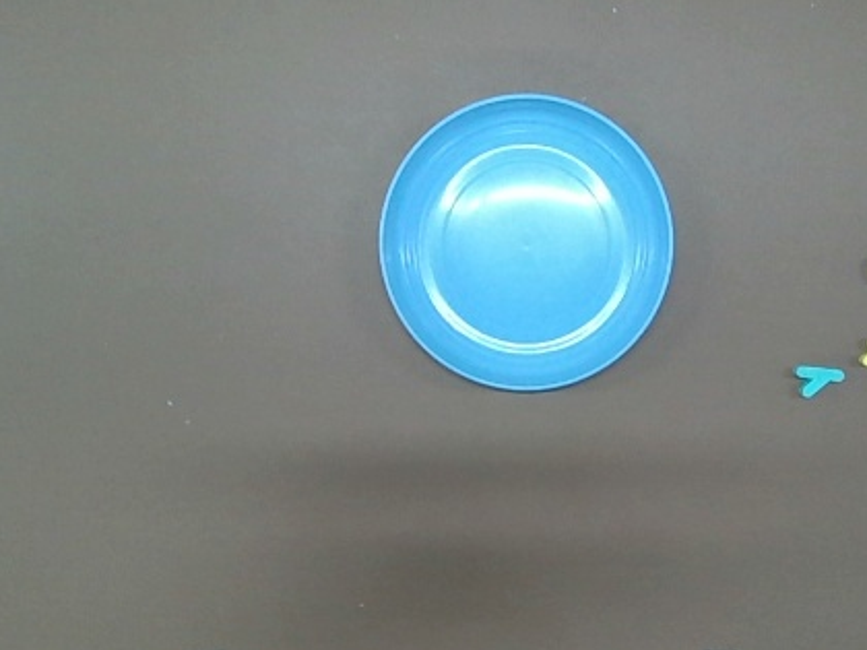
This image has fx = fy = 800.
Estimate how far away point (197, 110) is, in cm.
54.9
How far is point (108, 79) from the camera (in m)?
0.55
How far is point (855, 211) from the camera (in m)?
0.56
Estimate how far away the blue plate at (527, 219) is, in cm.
53.5
